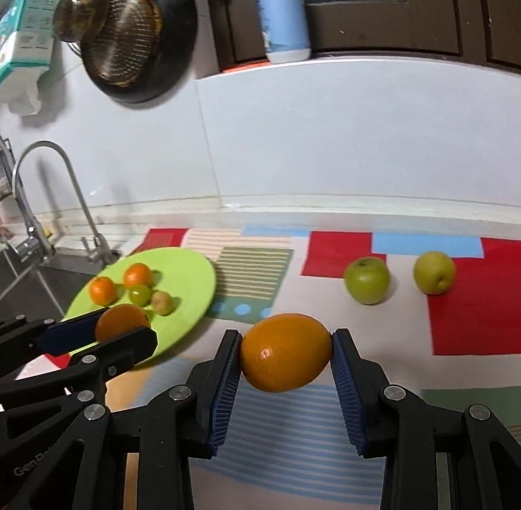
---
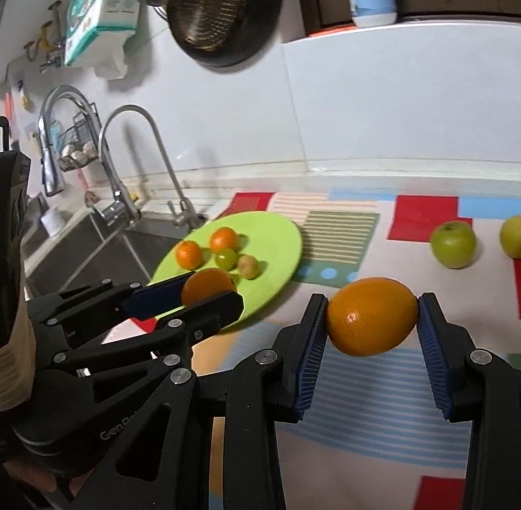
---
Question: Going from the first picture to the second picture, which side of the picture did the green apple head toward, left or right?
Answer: Right.

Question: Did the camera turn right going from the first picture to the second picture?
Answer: No.

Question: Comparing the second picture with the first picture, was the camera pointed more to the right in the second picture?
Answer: No.

